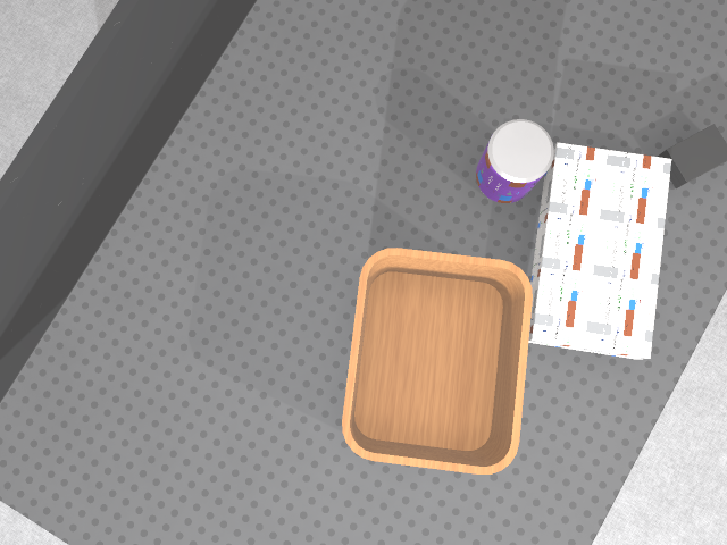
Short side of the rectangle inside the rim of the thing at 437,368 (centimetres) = 16.6
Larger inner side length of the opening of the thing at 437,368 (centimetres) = 20.6
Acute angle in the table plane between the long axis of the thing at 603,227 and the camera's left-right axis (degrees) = 81
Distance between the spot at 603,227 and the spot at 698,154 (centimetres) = 15.7
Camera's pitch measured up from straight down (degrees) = 8
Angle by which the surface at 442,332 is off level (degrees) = 0
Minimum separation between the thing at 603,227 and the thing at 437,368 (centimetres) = 2.2
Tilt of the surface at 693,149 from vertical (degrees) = 90
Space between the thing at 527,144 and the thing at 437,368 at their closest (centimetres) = 9.6
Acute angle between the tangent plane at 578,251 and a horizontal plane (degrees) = 0
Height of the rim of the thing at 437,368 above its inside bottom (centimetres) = 13.3
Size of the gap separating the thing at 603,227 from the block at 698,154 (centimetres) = 1.0
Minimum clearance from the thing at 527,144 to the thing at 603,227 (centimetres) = 1.3
